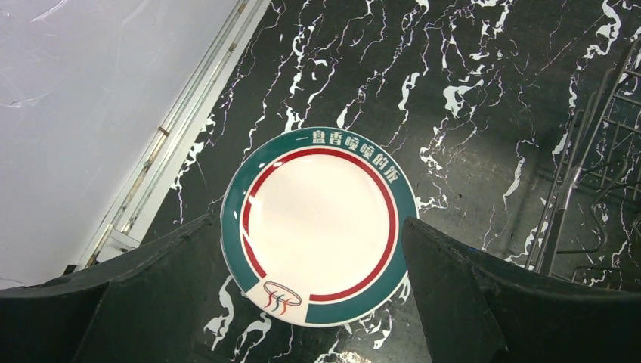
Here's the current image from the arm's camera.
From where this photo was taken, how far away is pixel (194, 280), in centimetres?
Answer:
11.8 cm
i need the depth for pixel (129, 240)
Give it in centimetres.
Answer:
37.4 cm
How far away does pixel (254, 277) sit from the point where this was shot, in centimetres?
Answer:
32.5 cm
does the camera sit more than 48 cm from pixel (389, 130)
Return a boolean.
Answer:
false
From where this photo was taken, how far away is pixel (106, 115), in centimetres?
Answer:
35.2 cm
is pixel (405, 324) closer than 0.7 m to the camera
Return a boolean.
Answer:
true
